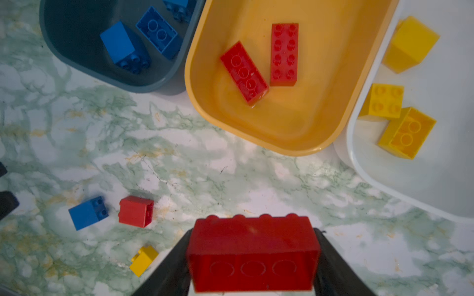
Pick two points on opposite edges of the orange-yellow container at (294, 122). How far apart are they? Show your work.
True size: about 16.2 cm
Edges: (199, 23), (363, 85)
Size in pixels = sqrt((363 - 199)^2 + (85 - 23)^2) = 175 px
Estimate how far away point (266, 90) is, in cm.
19.8
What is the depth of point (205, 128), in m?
0.232
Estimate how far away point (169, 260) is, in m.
0.072
